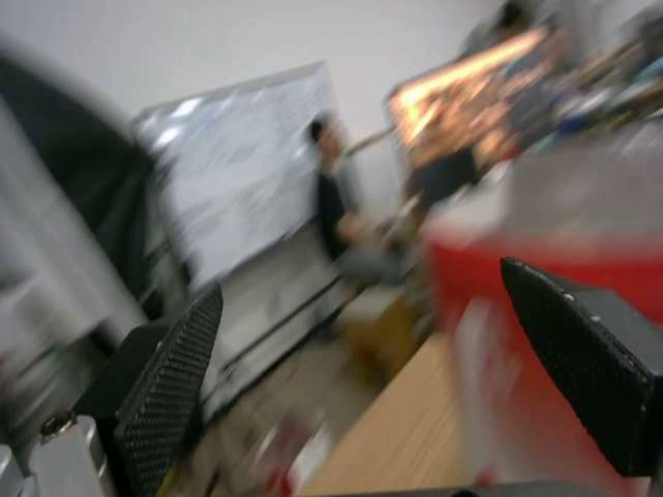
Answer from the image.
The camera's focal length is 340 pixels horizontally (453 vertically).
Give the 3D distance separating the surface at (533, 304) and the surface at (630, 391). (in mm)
33 mm
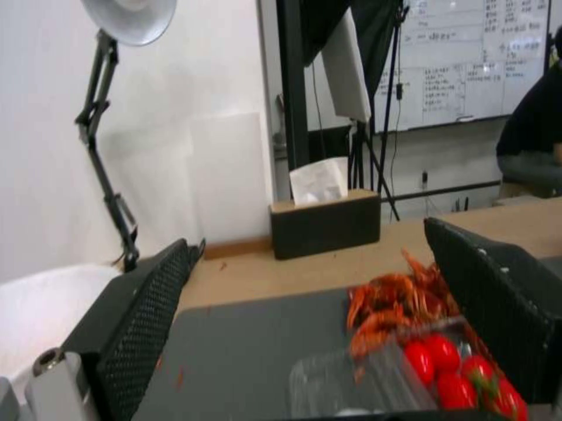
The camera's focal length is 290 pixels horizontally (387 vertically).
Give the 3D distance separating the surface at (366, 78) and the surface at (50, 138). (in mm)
1041 mm
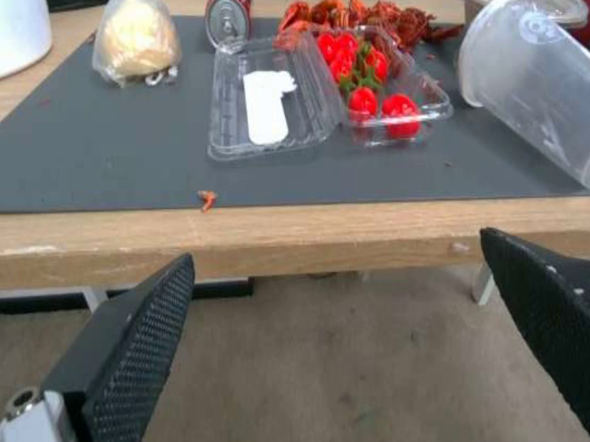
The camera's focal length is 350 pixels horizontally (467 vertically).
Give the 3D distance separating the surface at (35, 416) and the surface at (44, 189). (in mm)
235 mm
